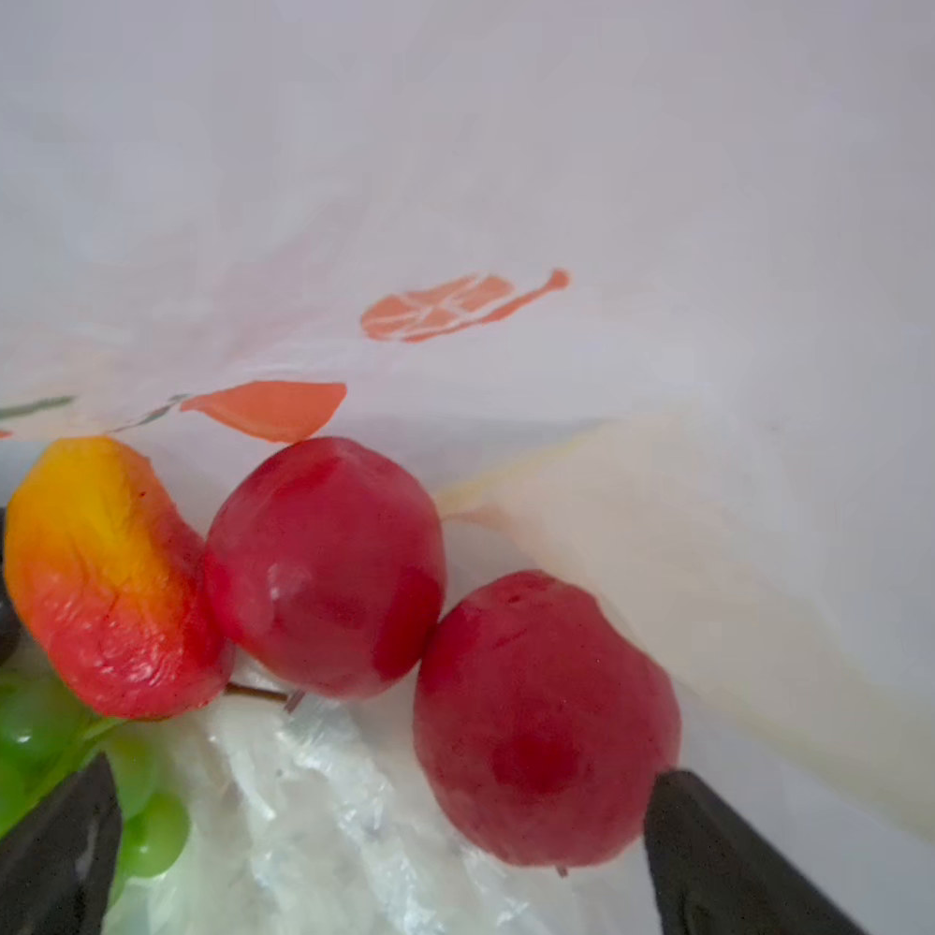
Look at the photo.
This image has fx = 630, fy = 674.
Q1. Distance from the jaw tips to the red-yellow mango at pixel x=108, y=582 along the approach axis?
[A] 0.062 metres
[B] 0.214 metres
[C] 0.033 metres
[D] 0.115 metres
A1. [A]

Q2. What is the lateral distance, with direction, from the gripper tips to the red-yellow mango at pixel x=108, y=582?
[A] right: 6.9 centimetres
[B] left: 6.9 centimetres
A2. [B]

